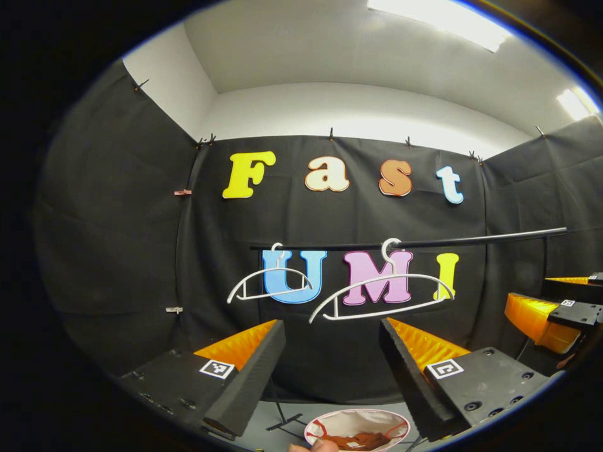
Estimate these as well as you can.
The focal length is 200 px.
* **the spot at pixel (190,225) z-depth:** 40.0 inches
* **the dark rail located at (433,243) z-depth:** 14.2 inches
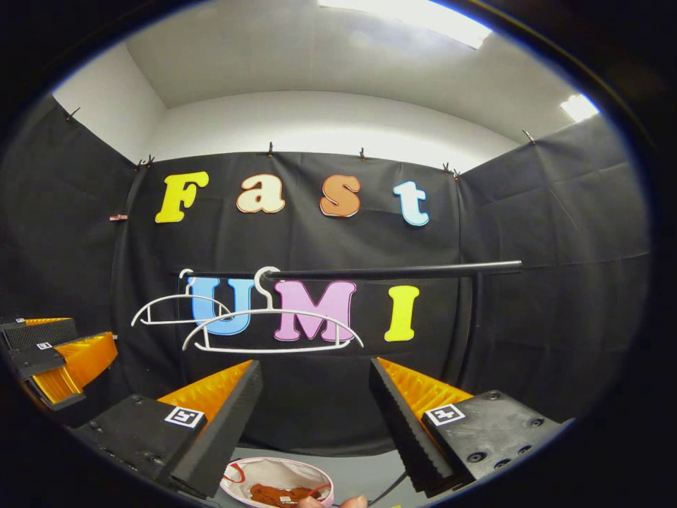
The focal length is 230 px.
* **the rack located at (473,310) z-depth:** 8.9 inches
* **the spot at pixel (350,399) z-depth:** 33.9 inches
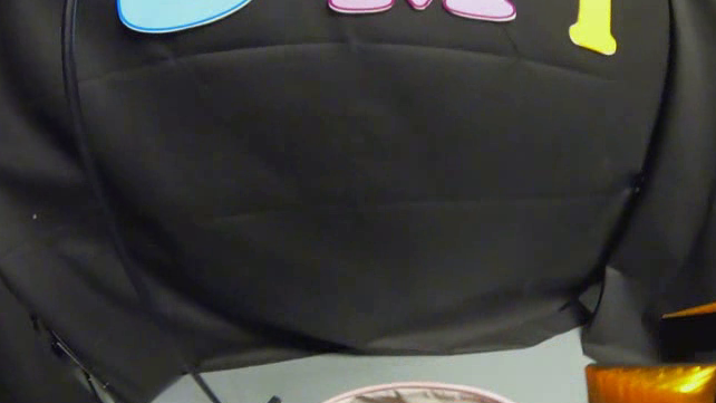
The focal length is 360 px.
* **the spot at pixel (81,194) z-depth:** 23.6 inches
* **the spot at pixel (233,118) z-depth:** 22.2 inches
